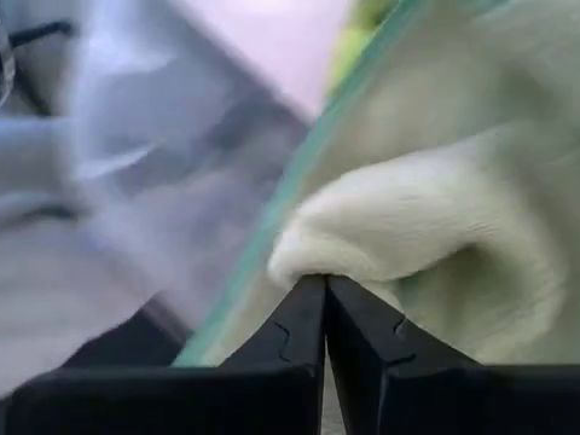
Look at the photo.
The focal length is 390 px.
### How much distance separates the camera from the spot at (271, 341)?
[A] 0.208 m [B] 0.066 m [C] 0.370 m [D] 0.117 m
[B]

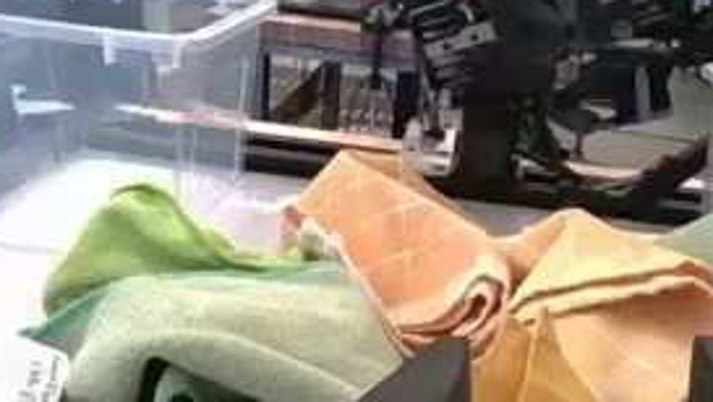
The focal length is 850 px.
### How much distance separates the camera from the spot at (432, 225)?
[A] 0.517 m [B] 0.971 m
[A]

